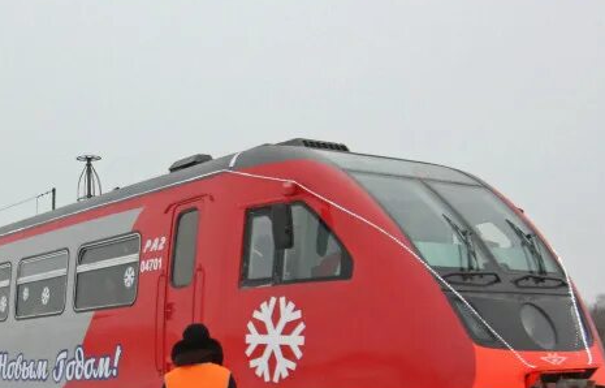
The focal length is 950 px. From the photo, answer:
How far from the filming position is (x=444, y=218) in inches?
326

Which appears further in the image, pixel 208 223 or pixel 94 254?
pixel 94 254

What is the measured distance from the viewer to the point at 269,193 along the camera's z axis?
858cm

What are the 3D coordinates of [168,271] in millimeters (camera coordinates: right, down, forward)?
(-1365, 786, 9632)

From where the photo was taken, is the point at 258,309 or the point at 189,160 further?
the point at 189,160

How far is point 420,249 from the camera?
7608 millimetres

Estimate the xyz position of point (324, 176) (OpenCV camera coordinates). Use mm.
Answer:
(182, -147, 8244)

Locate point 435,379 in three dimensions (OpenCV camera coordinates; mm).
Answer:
(979, 1374, 7123)

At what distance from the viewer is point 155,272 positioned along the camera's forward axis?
32.2 feet

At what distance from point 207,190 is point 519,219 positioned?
293cm

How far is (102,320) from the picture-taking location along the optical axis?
1061cm

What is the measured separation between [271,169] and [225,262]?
3.13 feet

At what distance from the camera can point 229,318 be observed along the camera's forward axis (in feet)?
28.4

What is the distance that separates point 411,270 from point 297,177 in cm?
150

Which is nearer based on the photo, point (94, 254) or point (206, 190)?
point (206, 190)

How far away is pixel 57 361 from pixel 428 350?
5.79 meters

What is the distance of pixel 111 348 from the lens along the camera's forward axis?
10344 millimetres

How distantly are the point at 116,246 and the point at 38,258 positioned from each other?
2.11 metres

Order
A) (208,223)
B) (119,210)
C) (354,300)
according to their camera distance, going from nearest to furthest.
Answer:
(354,300) → (208,223) → (119,210)

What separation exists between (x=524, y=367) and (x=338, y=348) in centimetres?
142

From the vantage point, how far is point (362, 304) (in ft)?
25.0

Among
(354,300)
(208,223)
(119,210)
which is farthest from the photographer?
(119,210)

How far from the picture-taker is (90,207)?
1153 cm
